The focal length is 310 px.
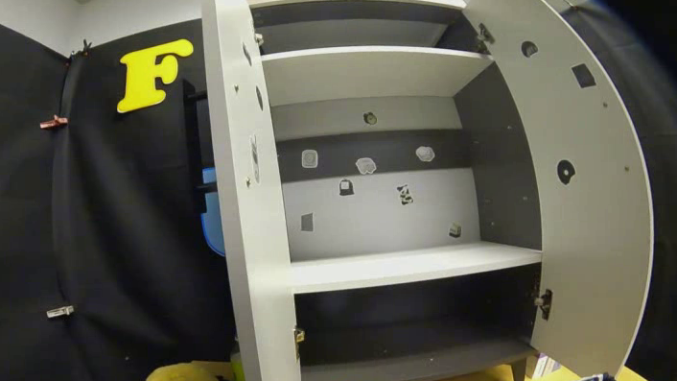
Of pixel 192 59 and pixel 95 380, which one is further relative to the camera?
pixel 192 59

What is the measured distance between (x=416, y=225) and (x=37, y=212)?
1071mm

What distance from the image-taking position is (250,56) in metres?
0.386

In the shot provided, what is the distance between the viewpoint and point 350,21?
2.120 ft

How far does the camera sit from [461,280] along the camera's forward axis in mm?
736

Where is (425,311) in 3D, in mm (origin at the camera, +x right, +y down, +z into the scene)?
(241, 333, 716)

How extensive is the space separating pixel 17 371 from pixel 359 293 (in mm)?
935

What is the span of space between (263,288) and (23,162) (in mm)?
916

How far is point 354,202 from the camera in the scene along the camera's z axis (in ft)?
2.443

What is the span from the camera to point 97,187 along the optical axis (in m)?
0.732

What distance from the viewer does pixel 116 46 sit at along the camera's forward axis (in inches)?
33.99

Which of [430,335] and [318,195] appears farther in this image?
[318,195]

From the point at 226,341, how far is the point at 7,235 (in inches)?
29.55

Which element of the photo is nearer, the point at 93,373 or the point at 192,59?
the point at 93,373

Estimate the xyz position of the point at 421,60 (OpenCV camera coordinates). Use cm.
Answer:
(19.2, -31.4, 58.6)

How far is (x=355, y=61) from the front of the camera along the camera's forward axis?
57.6 cm

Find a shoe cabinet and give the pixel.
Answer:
[399, 268]

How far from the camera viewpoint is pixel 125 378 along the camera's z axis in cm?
62.1
